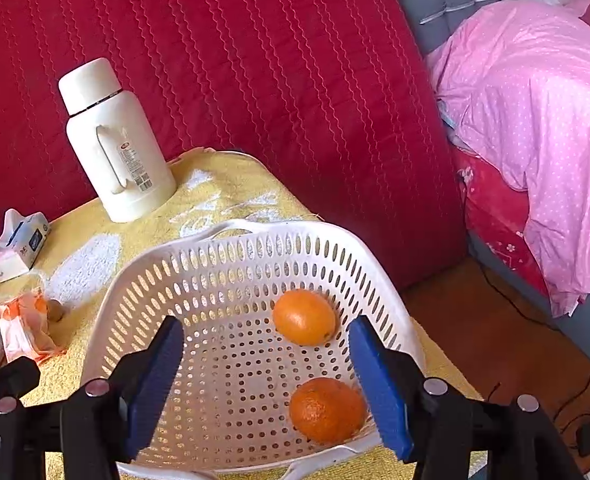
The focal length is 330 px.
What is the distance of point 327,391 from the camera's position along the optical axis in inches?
6.39

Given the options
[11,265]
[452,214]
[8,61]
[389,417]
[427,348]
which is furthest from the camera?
[452,214]

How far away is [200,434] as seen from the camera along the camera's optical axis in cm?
17.8

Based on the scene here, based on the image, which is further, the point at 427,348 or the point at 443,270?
the point at 443,270

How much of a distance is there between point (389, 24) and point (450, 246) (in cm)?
79.1

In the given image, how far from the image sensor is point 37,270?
0.412 metres

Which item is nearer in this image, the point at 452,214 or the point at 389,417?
the point at 389,417

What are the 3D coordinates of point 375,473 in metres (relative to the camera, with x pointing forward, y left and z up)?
(0.146, -0.048, -0.127)

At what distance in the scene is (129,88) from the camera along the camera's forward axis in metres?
0.754

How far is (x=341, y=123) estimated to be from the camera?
3.002 feet

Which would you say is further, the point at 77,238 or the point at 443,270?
the point at 443,270

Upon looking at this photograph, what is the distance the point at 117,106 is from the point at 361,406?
1.477ft

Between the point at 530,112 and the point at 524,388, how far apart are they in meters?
0.760

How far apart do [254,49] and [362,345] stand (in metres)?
0.912

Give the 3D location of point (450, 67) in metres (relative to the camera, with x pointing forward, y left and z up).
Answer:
(1.044, -0.604, 0.643)

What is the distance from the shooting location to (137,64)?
0.741 m

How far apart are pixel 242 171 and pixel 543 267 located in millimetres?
857

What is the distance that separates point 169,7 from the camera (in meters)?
0.714

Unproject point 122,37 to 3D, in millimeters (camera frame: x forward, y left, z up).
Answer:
(704, 464, 565)

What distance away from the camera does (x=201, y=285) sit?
23.7 cm

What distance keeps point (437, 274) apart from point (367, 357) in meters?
1.181

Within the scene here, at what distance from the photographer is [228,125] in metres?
0.852

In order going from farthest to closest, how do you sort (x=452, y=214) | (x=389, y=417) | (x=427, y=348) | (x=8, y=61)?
(x=452, y=214), (x=8, y=61), (x=427, y=348), (x=389, y=417)
